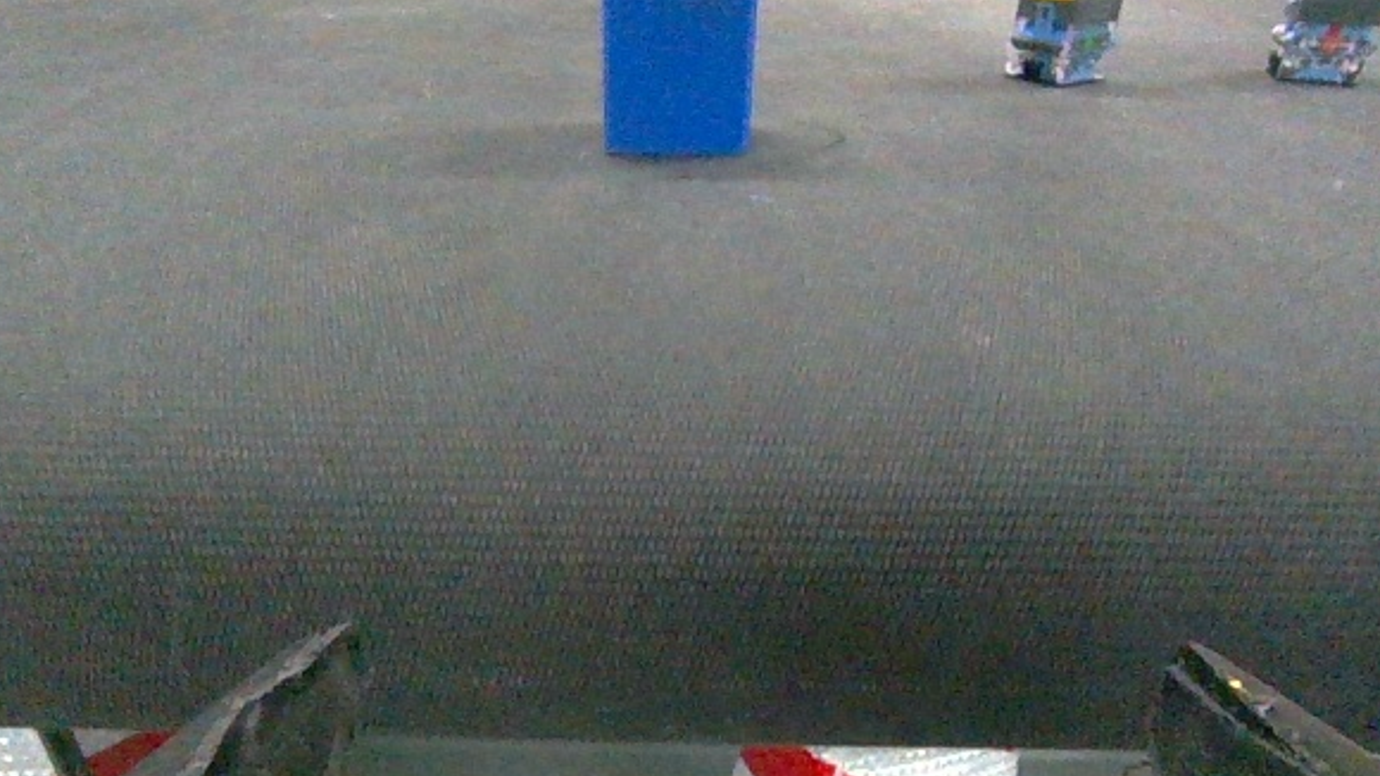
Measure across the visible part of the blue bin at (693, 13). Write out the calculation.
Real size ≈ 4.2 cm
Edge pixels: (603, 13), (755, 13)
Size in the image = 755 − 603 = 152 px
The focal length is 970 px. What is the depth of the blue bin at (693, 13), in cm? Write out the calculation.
Depth = focal length × real size / size in the image = 970 × 4.2 / 152 = 26.8 cm
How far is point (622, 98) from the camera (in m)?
0.279
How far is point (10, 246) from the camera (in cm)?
22.6
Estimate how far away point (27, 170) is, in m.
0.277
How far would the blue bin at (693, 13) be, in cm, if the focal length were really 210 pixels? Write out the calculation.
Depth = focal length × real size / size in the image = 210 × 4.2 / 152 = 5.8 cm
